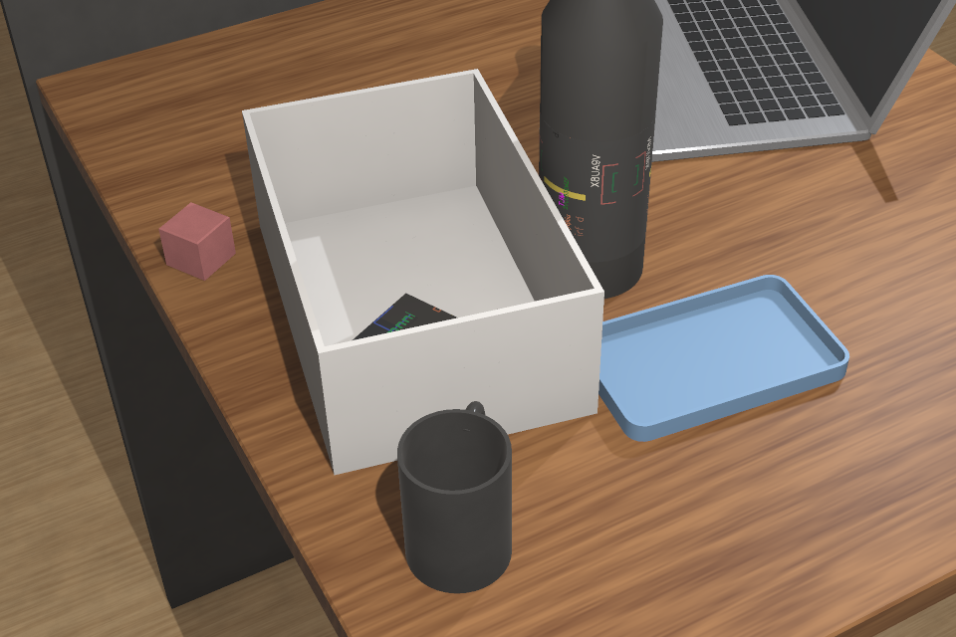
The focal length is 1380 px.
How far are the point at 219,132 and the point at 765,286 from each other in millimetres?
535

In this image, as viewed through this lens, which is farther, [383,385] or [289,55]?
[289,55]

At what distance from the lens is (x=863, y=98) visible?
4.211 feet

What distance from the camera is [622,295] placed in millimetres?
1122

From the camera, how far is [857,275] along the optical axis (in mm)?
1136

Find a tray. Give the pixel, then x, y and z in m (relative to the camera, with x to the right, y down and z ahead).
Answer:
(714,356), at (0.182, 0.030, 1.062)

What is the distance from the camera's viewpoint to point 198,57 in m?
1.407

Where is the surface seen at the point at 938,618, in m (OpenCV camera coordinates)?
(0.646, 0.421, 1.932)

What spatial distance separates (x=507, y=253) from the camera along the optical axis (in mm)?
1160

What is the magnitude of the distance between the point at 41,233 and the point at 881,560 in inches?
80.53

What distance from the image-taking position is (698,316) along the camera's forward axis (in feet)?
3.600

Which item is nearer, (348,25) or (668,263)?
(668,263)

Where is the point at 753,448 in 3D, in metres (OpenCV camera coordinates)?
(0.199, 0.094, 0.995)

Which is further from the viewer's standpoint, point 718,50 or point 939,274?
point 718,50

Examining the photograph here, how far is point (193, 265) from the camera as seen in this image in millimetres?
1138

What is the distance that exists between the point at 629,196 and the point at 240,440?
0.347 meters

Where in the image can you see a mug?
[462, 521]

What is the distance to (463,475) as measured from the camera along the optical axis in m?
0.930

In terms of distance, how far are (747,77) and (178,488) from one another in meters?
0.940
